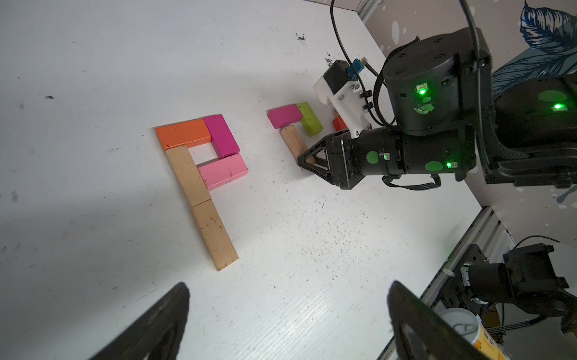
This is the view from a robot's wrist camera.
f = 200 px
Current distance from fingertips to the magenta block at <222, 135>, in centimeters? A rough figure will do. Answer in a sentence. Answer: From the end effector fingertips to the magenta block at <222, 135> it is 24 cm.
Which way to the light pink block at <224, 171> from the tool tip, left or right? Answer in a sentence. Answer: The lateral correction needed for the light pink block at <224, 171> is to the left.
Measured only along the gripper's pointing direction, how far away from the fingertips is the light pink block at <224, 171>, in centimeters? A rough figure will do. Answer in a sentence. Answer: Depth-wise, along the approach, the light pink block at <224, 171> lies in front of the fingers by 18 cm.
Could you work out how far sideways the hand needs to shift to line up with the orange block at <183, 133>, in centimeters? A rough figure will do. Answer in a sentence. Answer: Centering the tool tip on the orange block at <183, 133> calls for a sideways translation of 14 cm left.
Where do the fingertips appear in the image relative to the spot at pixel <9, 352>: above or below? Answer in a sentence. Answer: In the image, the fingertips are above the spot at pixel <9, 352>.
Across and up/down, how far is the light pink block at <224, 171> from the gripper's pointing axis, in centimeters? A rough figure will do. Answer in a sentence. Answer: To center the light pink block at <224, 171> on the tool axis, the gripper moves 8 cm left and 3 cm down.
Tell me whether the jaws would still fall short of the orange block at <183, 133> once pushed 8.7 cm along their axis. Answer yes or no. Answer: Yes.
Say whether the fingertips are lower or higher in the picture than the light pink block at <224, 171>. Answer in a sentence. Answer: In the picture, the fingertips appear lower than the light pink block at <224, 171>.
